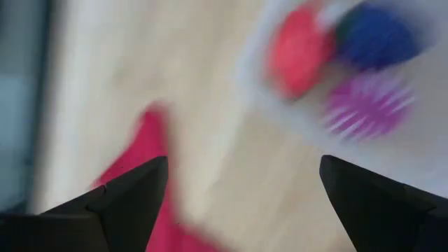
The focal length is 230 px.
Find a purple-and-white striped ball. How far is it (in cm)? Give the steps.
Pixel: (371, 101)
Edges: (353, 78), (383, 135)
Span in pixels = sqrt((383 - 353)^2 + (135 - 78)^2) = 64 px
True span ≈ 4.9 cm
Distance = focal length * true span / span in pixels = 230 * 4.9 / 64 = 17.6 cm
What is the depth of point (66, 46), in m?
0.319
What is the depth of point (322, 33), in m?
0.172
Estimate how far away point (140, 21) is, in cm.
27.0
